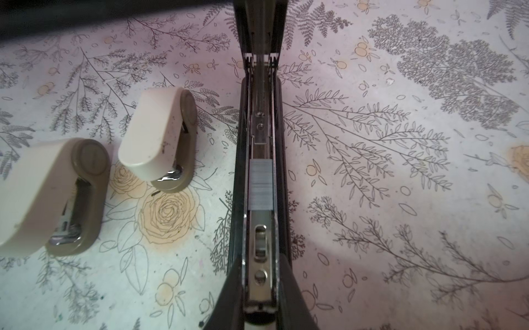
[request] Estimate the gripper-frame move that brings the fingertips to the small white-topped stapler seen at (x=157, y=148). I need it in meters.
[reply] 0.052 m left, 0.050 m up, 0.027 m forward.
